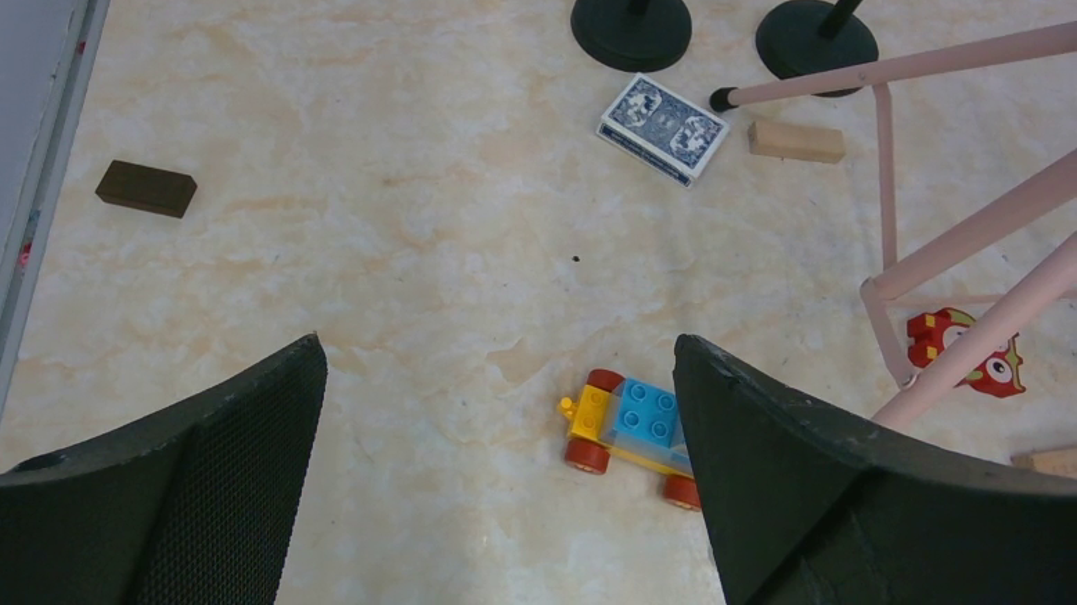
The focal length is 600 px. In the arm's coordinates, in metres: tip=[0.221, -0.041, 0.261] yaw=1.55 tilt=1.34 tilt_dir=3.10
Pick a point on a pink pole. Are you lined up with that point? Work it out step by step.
Pink pole: at (1045, 283)
Where the gripper would land if it went straight down: (471, 487)
Error right in the picture ≈ 0.233 m
Error up in the picture ≈ 0.059 m
Picture right, in the arm's axes = (cos(yaw), sin(yaw)) = (cos(1.55), sin(1.55)) = (0.021, 1.000)
Picture up, in the arm's axes = (-sin(yaw), cos(yaw)) = (-1.000, 0.021)
Move = error right · picture right + error up · picture up = 0.233 · (0.021, 1.000) + 0.059 · (-1.000, 0.021) = (-0.054, 0.234) m
Goal = tip + move = (0.221, -0.041) + (-0.054, 0.234) = (0.167, 0.193) m
Length of the move = √((-0.054)² + 0.234²) = 0.240 m
Lined up (within 0.02 m)? 0.240 ≥ 0.02, so no
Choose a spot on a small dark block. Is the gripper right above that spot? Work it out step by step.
Small dark block: at (141, 188)
Where the gripper would land if it went straight down: (471, 487)
Error right in the picture ≈ -0.241 m
Error up in the picture ≈ 0.197 m
Picture right, in the arm's axes = (cos(yaw), sin(yaw)) = (cos(1.55), sin(1.55)) = (0.021, 1.000)
Picture up, in the arm's axes = (-sin(yaw), cos(yaw)) = (-1.000, 0.021)
Move = error right · picture right + error up · picture up = -0.241 · (0.021, 1.000) + 0.197 · (-1.000, 0.021) = (-0.202, -0.237) m
Goal = tip + move = (0.221, -0.041) + (-0.202, -0.237) = (0.019, -0.278) m
Length of the move = √((-0.202)² + (-0.237)²) = 0.311 m
Lined up (within 0.02 m)? 0.311 ≥ 0.02, so no
